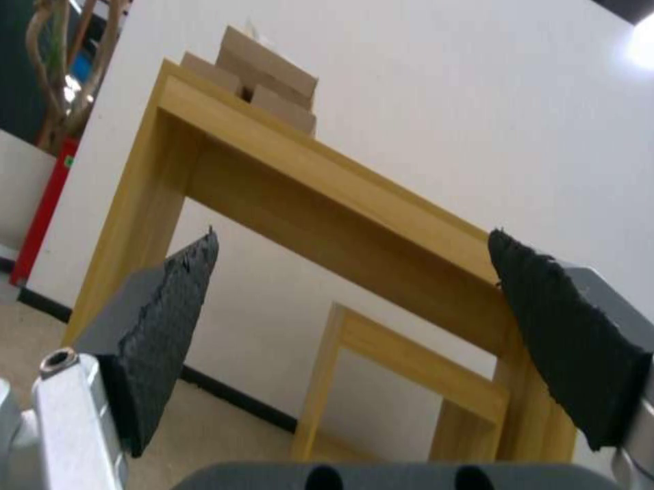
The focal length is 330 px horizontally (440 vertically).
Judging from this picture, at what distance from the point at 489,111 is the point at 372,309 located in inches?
38.01

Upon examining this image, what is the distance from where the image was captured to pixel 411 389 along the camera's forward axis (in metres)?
1.535

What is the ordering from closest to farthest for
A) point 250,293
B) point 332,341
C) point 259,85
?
point 259,85
point 332,341
point 250,293

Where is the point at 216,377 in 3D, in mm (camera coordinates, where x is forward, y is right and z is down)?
(1464, -485, 439)

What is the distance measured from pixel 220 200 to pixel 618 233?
1970 mm

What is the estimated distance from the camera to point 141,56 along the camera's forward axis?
153.6 centimetres

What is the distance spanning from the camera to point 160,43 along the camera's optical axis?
5.071 ft

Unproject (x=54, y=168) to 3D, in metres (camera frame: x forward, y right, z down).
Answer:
(1.627, -1.340, -0.284)

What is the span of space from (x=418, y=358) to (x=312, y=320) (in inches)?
23.29

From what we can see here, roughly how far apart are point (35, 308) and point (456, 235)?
1669mm

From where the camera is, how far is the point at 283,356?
1507 millimetres

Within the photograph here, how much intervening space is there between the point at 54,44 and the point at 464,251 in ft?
7.061

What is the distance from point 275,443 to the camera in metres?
1.306

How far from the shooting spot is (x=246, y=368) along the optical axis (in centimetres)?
148.3

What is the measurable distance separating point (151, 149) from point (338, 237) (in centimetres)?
64.7

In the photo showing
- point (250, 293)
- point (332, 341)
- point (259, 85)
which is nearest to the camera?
point (259, 85)

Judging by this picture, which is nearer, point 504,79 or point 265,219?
point 265,219

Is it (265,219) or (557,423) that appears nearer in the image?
(557,423)

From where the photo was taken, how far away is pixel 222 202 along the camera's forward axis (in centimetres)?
123.7

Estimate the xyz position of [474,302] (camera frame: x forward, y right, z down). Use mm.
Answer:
(1283, 574, 169)

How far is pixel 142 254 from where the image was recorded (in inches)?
41.42

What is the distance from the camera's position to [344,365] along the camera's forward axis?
4.983 ft
